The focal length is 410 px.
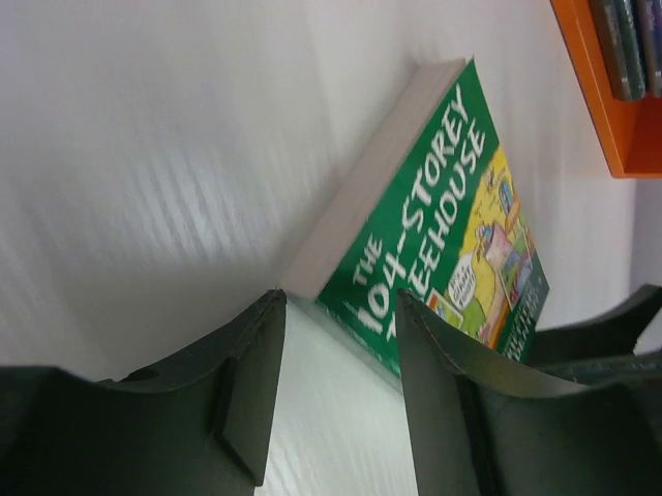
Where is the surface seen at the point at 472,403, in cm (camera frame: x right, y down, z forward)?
(2.1, 2.3, 6.1)

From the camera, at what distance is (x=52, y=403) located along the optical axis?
0.119ft

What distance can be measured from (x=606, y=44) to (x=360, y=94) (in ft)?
0.949

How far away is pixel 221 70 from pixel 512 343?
230mm

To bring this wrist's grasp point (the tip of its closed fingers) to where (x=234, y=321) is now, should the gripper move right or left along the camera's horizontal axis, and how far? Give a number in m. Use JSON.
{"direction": "left", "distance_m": 0.028}

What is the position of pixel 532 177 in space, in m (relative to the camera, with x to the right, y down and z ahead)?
(0.149, -0.054, 0.305)

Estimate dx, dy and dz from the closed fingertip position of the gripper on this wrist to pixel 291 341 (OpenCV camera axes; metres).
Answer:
(-0.019, 0.017, 0.008)

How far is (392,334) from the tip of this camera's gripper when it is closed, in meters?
0.032

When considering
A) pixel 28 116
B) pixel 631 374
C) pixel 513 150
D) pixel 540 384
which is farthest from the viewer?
pixel 513 150

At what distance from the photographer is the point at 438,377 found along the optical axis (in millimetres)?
82

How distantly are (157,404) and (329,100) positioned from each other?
133 mm

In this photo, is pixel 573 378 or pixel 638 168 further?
pixel 638 168

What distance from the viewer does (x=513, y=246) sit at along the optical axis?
0.240 metres

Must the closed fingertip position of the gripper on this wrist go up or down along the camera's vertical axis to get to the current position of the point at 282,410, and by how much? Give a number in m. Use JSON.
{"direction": "down", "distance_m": 0.045}

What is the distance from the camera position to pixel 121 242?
0.363ft

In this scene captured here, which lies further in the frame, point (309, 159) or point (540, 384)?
point (309, 159)

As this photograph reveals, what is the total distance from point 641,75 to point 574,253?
0.168m

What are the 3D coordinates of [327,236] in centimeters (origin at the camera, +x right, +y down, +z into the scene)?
(-0.3, -0.5, 15.3)

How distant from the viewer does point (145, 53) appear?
0.109 meters

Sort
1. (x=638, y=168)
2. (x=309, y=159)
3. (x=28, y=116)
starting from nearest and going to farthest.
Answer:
(x=28, y=116)
(x=309, y=159)
(x=638, y=168)

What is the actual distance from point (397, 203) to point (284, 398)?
0.089 metres

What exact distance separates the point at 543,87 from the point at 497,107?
0.259 ft

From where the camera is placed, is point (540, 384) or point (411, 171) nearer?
point (540, 384)

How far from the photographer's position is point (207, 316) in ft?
0.432

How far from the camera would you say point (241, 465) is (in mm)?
88

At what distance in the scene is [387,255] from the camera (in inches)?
6.33

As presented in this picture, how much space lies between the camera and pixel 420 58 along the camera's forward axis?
19.2 cm
